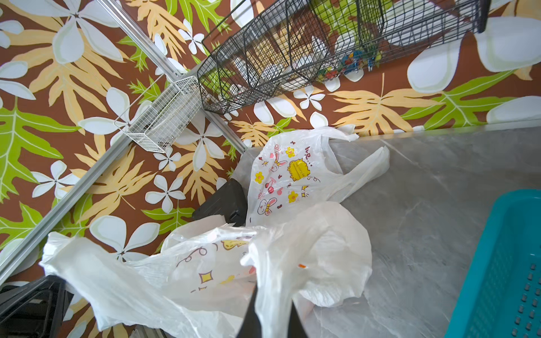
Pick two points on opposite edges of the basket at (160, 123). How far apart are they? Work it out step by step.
True size ≈ 26.1 cm
Edge pixels: (133, 140), (200, 97)
Size in the image = sqrt((200 - 133)^2 + (140 - 97)^2) = 80 px
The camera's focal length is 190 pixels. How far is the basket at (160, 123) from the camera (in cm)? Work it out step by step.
Distance from the camera = focal length * true size / size in the image = 190 * 26.1 / 80 = 62.0 cm
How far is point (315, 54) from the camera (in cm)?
46.2
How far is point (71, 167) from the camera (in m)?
0.562
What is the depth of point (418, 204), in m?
0.397
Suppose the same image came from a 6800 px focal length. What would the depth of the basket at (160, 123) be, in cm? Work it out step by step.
Distance from the camera = focal length * true size / size in the image = 6800 * 26.1 / 80 = 2218.5 cm
